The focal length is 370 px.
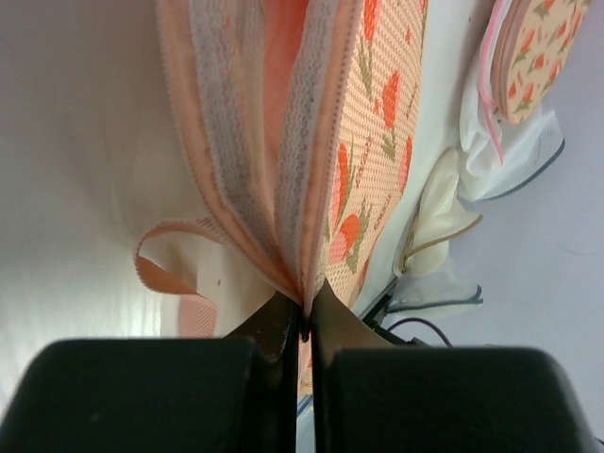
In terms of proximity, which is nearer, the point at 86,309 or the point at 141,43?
the point at 141,43

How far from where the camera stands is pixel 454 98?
0.460 meters

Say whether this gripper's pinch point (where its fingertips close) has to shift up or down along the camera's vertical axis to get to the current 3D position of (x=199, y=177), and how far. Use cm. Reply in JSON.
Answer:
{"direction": "up", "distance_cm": 3.3}

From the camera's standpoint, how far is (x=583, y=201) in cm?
60.6

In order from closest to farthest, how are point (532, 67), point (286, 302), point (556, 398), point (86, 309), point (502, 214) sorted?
1. point (556, 398)
2. point (286, 302)
3. point (86, 309)
4. point (532, 67)
5. point (502, 214)

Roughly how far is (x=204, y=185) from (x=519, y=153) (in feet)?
1.921

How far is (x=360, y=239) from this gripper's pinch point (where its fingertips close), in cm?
5.4

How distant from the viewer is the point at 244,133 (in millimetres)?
108

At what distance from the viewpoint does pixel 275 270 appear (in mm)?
112

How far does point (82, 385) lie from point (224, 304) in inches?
6.94

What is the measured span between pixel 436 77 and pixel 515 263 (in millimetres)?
466

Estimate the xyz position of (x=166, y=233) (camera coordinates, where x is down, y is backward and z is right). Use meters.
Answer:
(0.002, -0.149, -0.056)

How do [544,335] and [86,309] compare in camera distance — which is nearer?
[86,309]

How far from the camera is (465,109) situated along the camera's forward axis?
44.8cm

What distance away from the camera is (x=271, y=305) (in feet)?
0.338

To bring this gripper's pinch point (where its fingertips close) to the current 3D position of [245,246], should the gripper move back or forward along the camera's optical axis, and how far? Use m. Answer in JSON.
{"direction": "back", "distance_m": 0.039}

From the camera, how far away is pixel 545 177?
2.056 feet

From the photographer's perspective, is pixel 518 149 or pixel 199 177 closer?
pixel 199 177

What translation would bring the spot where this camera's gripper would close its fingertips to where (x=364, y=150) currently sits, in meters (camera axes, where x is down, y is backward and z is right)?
(-0.054, -0.017, 0.028)

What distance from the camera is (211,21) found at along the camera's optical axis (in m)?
0.101

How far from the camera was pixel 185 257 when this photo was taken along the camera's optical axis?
0.164 meters

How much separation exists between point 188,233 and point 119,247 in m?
0.032

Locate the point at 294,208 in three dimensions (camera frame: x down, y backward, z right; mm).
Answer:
(-6, -105, -3)

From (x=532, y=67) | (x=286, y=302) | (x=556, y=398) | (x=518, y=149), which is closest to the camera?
(x=556, y=398)

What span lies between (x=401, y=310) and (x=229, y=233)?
557 mm

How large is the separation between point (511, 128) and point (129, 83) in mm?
540

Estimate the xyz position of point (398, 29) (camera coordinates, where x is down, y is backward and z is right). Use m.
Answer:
(-0.091, -0.168, 0.042)
